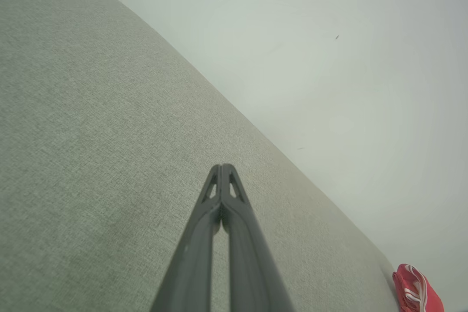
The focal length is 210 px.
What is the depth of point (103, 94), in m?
0.199
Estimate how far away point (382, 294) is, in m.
0.386
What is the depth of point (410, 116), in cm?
53.0
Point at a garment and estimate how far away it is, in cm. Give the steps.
Location: (417, 290)
Endpoints: (396, 293), (430, 286)
Size in the image = √((430 − 396)² + (293 − 286)²) = 35 px
Real size ≈ 6.6 cm
Distance = focal length × real size ÷ size in the image = 210 × 6.6 ÷ 35 = 39.6 cm
